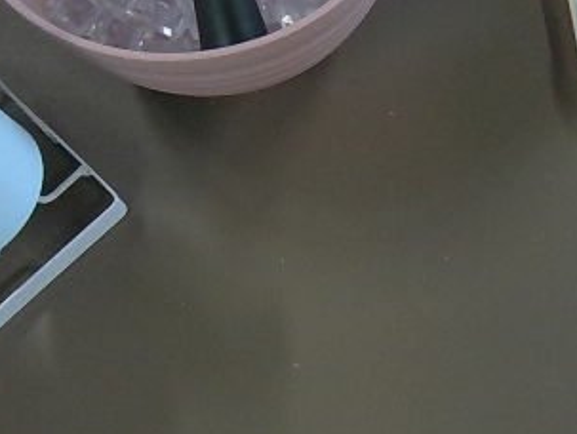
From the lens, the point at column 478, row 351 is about 41 cm away.
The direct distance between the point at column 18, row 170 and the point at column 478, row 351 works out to 21 cm.
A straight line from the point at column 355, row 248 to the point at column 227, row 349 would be 8 cm long.
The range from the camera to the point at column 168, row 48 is 43 cm.
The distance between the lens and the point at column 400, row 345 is 42 cm.
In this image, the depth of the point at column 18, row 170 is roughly 36 cm.
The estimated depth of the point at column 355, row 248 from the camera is 44 cm.
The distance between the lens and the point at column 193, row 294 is 44 cm.
